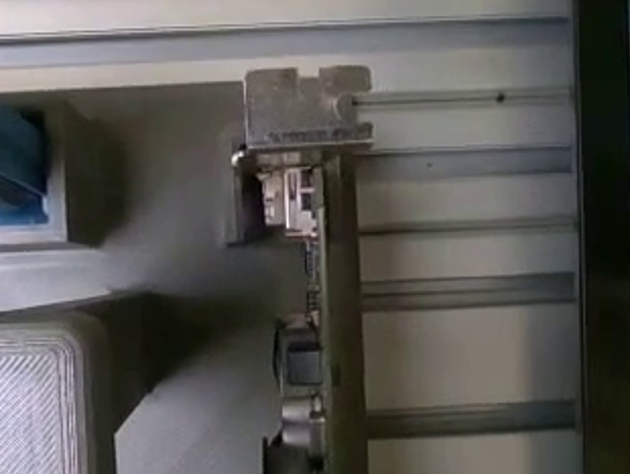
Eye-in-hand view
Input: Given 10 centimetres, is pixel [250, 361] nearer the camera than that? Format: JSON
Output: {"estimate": false}
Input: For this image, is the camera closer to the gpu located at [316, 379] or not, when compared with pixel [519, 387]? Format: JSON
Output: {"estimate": true}
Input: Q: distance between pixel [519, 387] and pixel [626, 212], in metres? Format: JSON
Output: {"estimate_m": 0.061}
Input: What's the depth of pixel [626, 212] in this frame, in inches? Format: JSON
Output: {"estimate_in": 9.2}
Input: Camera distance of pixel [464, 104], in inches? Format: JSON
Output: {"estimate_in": 9.9}
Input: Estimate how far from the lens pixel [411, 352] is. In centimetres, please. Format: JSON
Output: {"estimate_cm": 24.7}
